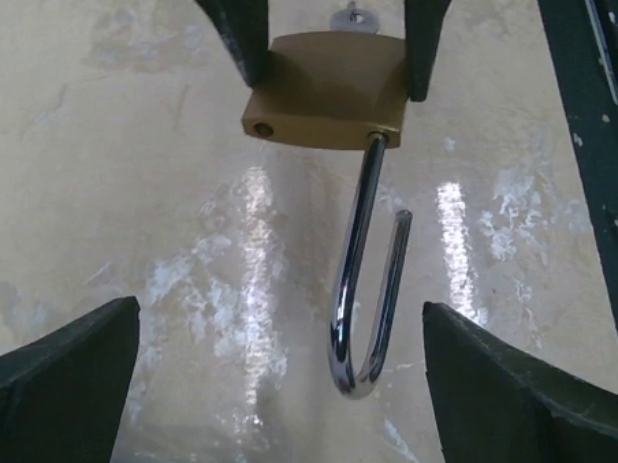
In this image, the depth of the surface at (603, 385) is roughly 26.5 cm.
From the viewpoint of this photo, the surface at (171, 316) is 28.9 cm away.
Of the surface at (166, 48) and the surface at (261, 236), the camera is farther from the surface at (166, 48).
Given the surface at (151, 347) and the surface at (59, 376), the farther one from the lens is the surface at (151, 347).
